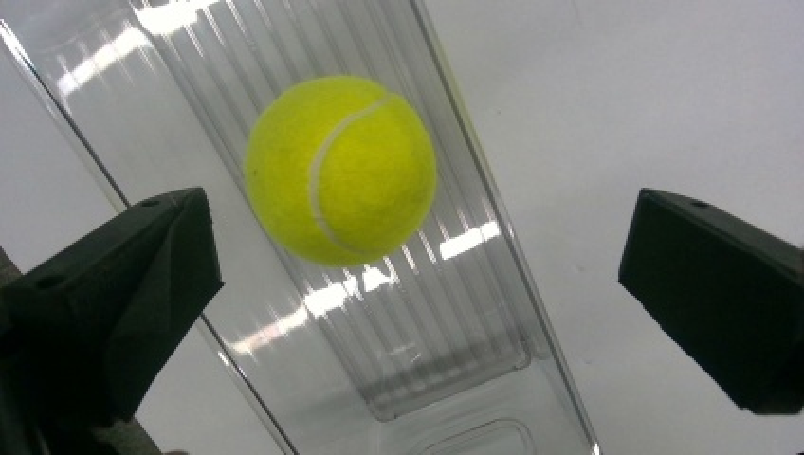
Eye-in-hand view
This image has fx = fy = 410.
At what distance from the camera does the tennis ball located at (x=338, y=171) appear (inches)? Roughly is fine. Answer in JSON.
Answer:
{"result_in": 5}
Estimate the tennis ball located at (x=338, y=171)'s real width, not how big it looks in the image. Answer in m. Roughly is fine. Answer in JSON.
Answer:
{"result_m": 0.06}
